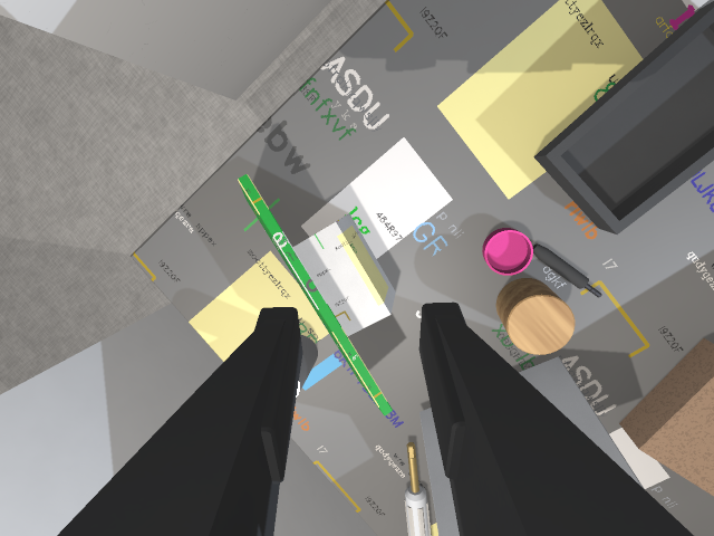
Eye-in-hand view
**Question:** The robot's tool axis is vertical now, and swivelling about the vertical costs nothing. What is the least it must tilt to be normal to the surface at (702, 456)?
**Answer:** 0°

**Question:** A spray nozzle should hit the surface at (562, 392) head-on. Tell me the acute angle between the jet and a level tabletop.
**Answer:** 16°

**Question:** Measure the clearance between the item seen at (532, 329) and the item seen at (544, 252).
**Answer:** 1.1 cm

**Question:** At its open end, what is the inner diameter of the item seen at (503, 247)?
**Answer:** 2.8 cm

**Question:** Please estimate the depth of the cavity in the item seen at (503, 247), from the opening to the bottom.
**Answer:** 0.9 cm

